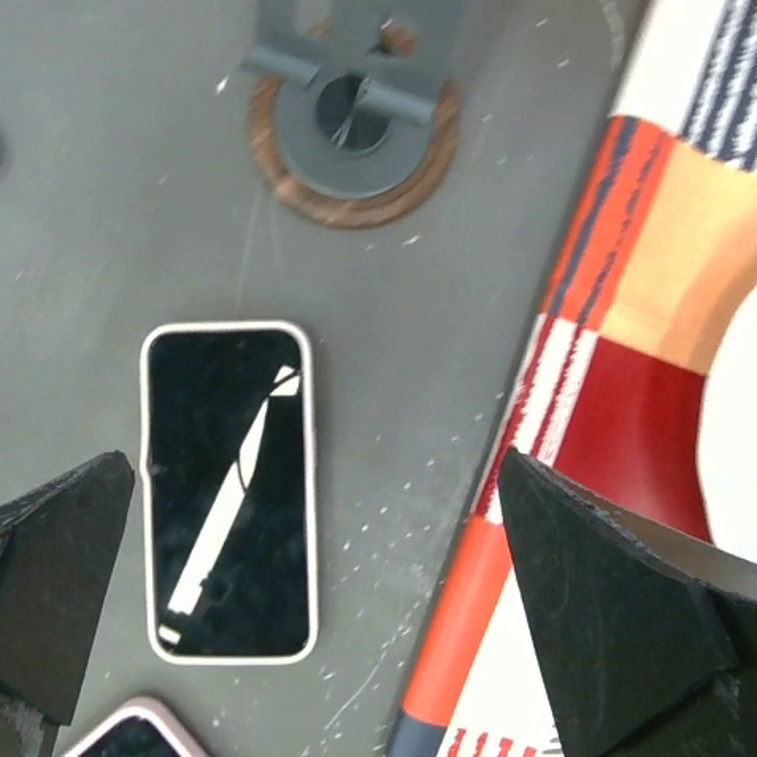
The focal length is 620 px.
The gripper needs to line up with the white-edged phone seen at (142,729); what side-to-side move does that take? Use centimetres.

8.0 to the left

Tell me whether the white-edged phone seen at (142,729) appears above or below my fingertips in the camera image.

below

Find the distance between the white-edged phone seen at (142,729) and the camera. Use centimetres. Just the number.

27.5

